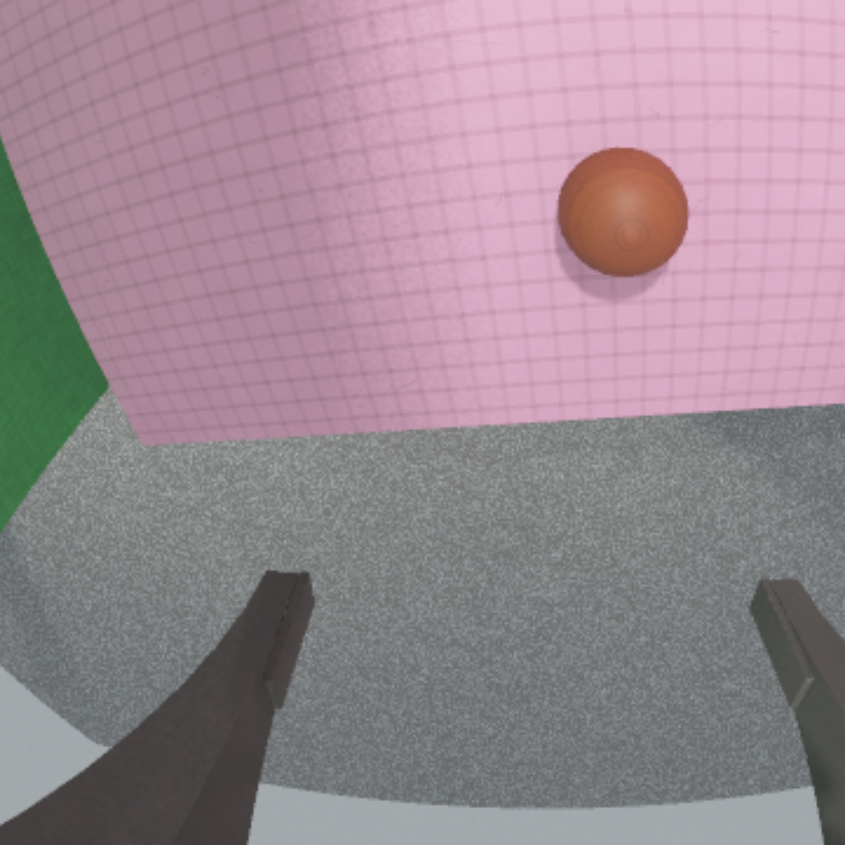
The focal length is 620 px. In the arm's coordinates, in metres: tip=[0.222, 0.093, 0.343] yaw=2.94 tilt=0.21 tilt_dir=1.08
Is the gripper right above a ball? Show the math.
Ball: pixel (623, 212)
Going straight down, the gripper lands at: (540, 153)
Error right in the image ≈ 0.036 m
Error up in the image ≈ -0.008 m
Image right, in the arm's axes = (cos(yaw), sin(yaw)) = (cos(2.94), sin(2.94)) = (-0.980, 0.200)
Image up, in the arm's axes = (-sin(yaw), cos(yaw)) = (-0.200, -0.980)
Move = error right * image right + error up * image up = 0.036 * (-0.980, 0.200) + (-0.008) * (-0.200, -0.980) = (-0.034, 0.015) m
New position = tip + move = (0.222, 0.093) + (-0.034, 0.015) = (0.188, 0.108) m
Length of the move = sqrt((-0.034)^2 + 0.015^2) = 0.037 m
Lined up (within 0.02 m)? 0.037 >= 0.02, so no
